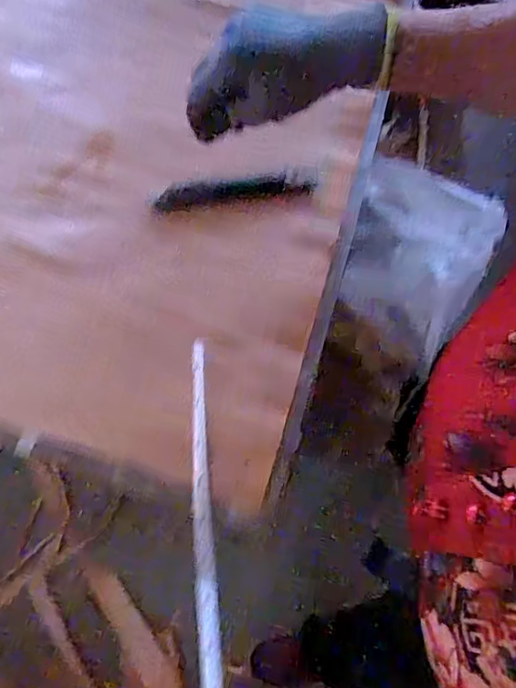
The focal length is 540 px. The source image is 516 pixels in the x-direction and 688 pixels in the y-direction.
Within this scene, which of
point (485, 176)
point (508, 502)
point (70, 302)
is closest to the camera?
point (508, 502)

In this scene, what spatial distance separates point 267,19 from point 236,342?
0.265 m

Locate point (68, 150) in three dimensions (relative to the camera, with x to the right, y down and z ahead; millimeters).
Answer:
(-186, -190, 495)

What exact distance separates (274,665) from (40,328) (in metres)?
0.357

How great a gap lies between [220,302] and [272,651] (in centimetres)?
30.8

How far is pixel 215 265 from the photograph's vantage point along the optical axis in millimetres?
498

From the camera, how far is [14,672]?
40.52 inches

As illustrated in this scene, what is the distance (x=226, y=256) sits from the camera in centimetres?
50.1

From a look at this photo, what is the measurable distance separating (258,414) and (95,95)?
35.3cm

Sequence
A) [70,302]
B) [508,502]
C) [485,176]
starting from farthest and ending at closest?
[485,176] > [70,302] > [508,502]

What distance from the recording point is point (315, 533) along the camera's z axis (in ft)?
1.673

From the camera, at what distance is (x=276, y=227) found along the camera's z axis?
50.8 cm

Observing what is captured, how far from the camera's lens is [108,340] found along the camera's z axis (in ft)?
1.584

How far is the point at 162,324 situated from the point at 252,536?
0.214 metres

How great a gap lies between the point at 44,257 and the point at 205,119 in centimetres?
20.3

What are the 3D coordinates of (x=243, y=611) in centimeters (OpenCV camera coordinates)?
(-1.6, 23.6, 49.2)

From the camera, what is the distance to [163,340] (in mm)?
490

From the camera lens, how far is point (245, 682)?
47.1 centimetres

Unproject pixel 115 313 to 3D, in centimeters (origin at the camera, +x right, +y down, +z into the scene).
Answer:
(-13.3, -3.0, 48.2)

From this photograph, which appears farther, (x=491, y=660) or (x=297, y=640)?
(x=297, y=640)

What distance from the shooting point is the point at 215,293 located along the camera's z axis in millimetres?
498

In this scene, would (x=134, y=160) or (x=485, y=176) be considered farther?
(x=485, y=176)

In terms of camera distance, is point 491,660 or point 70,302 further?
point 70,302
